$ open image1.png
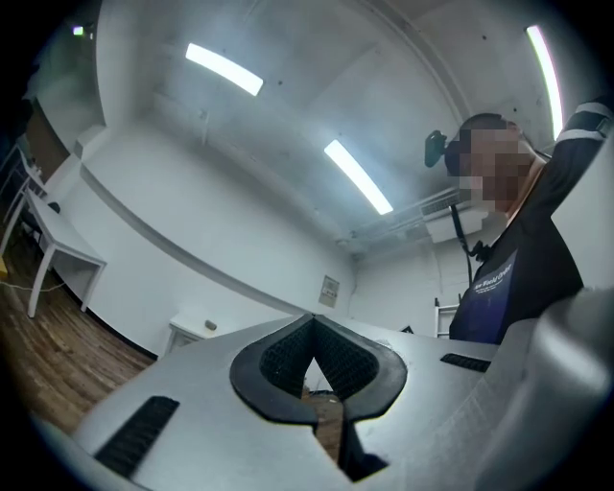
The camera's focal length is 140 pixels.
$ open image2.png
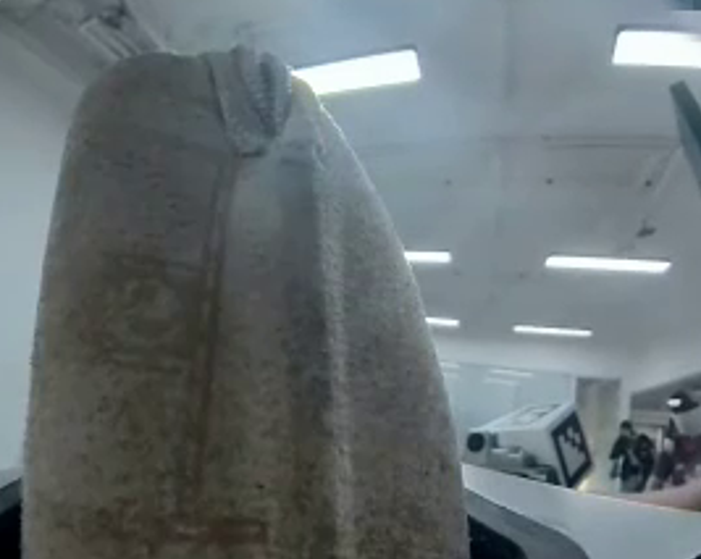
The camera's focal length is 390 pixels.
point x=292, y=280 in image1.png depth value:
2.56 metres.
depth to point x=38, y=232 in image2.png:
2.38 metres.
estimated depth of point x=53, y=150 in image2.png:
2.43 metres.
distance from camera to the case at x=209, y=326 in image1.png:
1.60 metres.
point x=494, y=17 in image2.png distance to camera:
2.33 metres.
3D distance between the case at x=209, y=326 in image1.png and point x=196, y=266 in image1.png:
0.89 metres.
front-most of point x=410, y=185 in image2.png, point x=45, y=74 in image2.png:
Point x=45, y=74 in image2.png.
